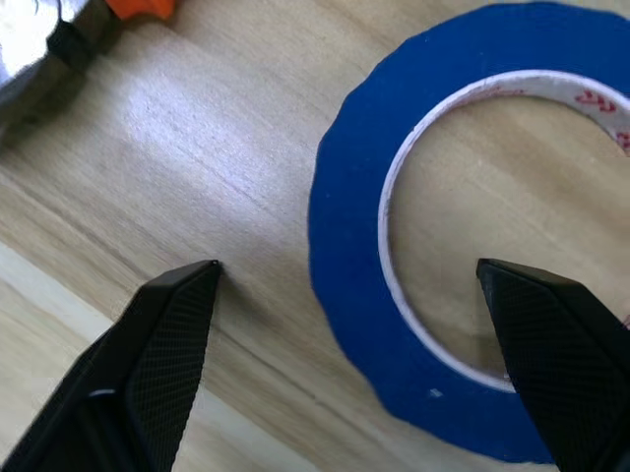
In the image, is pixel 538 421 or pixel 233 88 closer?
pixel 538 421

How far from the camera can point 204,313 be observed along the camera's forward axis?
0.085 meters

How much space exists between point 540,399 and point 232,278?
74mm

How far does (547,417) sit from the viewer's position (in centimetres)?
7.3

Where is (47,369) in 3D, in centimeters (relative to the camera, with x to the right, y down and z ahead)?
(-7.3, 3.7, 10.7)

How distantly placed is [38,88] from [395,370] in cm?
11.1

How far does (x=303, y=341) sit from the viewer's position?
0.103 metres

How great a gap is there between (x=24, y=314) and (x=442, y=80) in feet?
0.416

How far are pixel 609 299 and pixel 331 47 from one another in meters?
0.103

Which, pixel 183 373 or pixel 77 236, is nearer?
pixel 183 373

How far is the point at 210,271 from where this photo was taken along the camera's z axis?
0.084 m

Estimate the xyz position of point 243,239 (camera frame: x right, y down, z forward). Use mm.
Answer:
(-18, 1, 103)

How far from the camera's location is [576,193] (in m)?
0.107

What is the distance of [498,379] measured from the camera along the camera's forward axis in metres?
0.096

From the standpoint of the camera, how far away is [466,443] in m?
0.096

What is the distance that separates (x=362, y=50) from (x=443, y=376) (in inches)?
3.40

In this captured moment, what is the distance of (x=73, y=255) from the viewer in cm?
10.3

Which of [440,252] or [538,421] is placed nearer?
[538,421]

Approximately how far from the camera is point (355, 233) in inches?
3.82

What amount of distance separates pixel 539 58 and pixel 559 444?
8.8 centimetres

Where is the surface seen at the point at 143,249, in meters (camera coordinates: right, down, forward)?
(-0.044, 0.004, 0.103)
